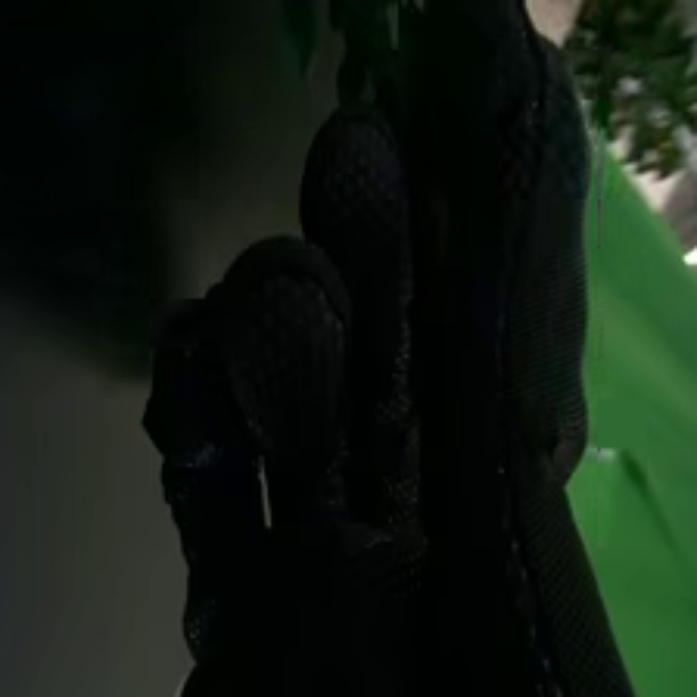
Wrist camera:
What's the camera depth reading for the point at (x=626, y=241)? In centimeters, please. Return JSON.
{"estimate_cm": 112.2}

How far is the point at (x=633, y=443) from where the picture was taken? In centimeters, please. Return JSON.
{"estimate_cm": 110.1}

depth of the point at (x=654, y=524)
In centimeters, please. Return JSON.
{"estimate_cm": 107.5}

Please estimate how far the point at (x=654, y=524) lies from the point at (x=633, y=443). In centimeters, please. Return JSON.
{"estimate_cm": 14.6}

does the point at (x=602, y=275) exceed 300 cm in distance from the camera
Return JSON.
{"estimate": false}

